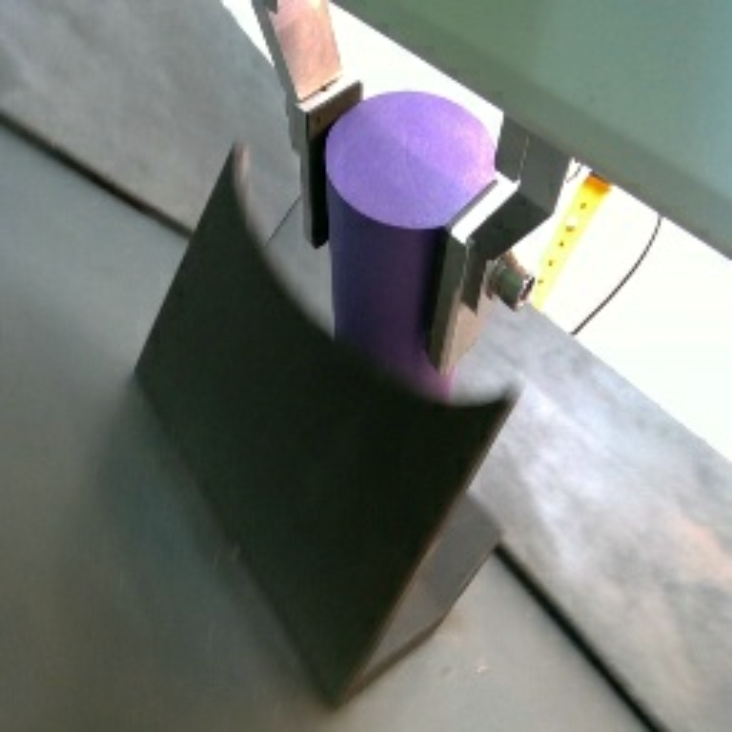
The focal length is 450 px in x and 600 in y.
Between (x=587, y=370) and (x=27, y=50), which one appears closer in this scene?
(x=27, y=50)

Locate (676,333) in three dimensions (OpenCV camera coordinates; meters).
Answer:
(0.345, -0.029, 0.480)

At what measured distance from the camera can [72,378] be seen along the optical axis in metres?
0.14

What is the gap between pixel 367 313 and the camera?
0.433 ft

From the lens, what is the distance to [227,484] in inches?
5.58

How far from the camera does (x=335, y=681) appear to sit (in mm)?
115

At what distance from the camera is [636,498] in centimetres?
33.5

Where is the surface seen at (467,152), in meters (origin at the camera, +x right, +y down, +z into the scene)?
(0.031, -0.046, 0.127)

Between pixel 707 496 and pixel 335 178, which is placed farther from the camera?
pixel 707 496

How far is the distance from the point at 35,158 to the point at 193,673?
0.29 metres

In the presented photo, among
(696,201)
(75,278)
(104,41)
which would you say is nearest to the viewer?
(696,201)

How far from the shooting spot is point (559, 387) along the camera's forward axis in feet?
1.29

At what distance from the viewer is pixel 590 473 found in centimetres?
34.5

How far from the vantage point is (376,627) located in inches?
4.40

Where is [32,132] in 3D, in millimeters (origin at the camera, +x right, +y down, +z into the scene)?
(-213, -117, 291)

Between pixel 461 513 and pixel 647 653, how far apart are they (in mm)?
175

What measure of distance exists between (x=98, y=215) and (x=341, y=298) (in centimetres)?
22.4

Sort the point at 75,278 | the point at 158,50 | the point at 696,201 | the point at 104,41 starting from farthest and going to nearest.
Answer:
the point at 158,50, the point at 104,41, the point at 75,278, the point at 696,201

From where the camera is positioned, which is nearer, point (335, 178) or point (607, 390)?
point (335, 178)

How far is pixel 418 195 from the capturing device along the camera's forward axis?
118 mm

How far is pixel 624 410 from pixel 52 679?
0.42m

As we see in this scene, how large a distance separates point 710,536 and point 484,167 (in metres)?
0.33

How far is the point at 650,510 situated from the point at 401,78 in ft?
1.80
